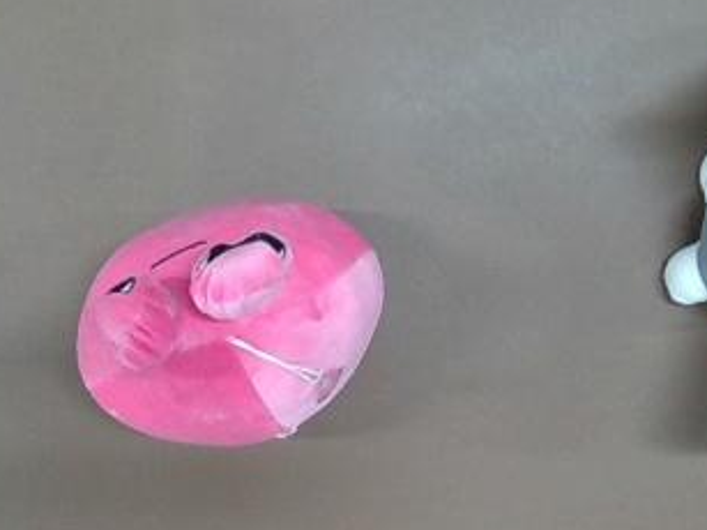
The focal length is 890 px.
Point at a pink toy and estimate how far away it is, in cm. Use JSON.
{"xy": [233, 319], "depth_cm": 44.2}
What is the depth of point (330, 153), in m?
0.60
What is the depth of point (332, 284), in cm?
49.6
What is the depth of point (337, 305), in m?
0.50
